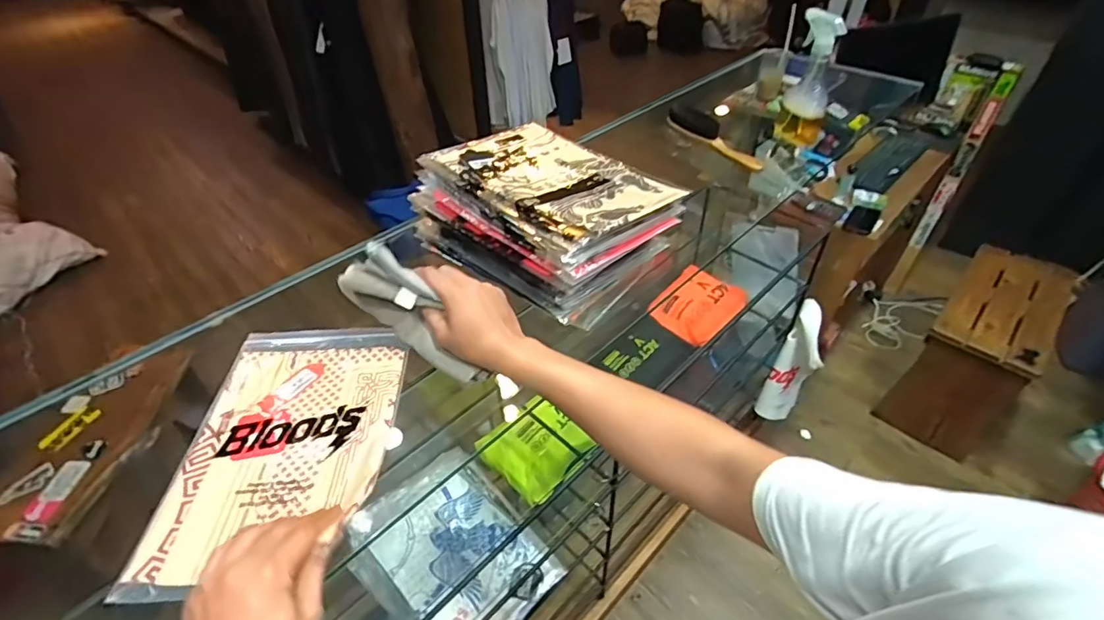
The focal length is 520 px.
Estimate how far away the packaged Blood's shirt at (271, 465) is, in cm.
51.9
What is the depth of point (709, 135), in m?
0.943
